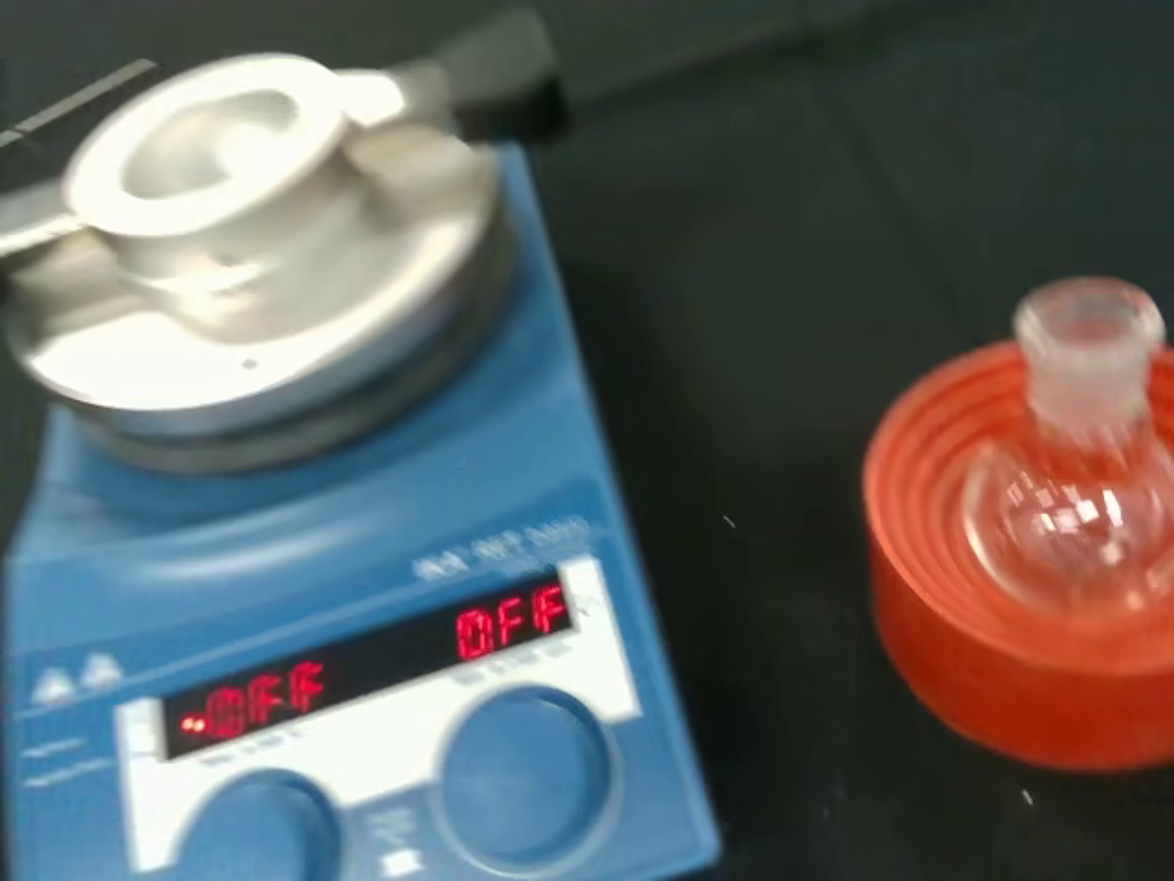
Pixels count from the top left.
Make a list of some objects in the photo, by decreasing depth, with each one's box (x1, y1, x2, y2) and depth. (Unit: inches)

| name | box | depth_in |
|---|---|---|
| blue hotplate stirrer | [0, 15, 719, 881] | 11.1 |
| clear glass round-bottom flask | [961, 279, 1174, 620] | 9.8 |
| red flask stand | [864, 343, 1174, 771] | 9.4 |

